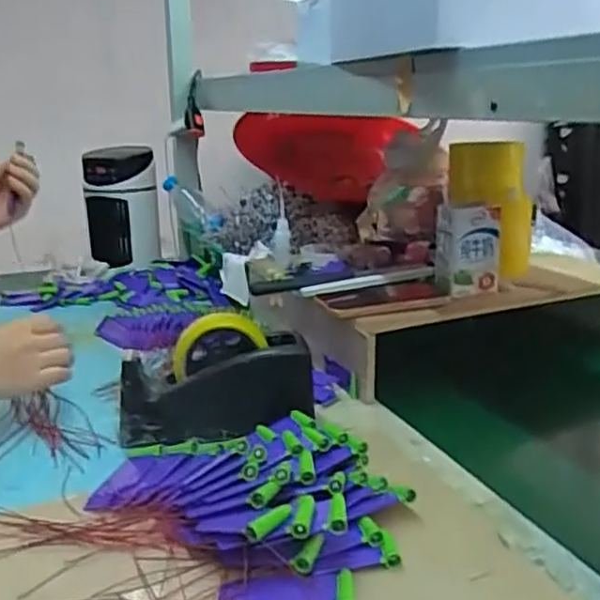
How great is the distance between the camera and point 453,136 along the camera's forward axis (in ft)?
3.241

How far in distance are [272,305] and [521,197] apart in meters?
0.362

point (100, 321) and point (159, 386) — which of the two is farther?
point (100, 321)

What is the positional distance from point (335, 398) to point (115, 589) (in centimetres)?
33.8

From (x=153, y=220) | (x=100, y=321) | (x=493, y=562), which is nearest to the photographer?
(x=493, y=562)

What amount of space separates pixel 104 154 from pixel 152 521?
812mm

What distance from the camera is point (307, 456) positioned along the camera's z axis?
0.554 metres

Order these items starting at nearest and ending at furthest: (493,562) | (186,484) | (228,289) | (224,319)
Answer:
(493,562)
(186,484)
(224,319)
(228,289)

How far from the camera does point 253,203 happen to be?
1.058 meters

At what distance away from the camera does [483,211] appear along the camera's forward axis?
0.781 m

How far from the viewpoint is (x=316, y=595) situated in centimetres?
44.6

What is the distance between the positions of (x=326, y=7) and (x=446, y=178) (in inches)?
11.77

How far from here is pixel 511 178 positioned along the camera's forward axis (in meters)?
0.966

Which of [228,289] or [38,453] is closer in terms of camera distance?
[38,453]

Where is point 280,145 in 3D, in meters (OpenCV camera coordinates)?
(-0.038, -0.296, 1.273)

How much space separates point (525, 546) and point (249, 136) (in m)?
0.943

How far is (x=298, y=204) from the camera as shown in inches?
42.42

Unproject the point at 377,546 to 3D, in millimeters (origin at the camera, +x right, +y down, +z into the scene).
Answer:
(56, 176, 487)

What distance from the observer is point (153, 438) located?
640 mm

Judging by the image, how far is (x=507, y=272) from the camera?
2.895 feet

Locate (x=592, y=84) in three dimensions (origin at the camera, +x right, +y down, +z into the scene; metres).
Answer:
(0.186, -0.137, 0.424)

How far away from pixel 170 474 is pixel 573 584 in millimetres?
314
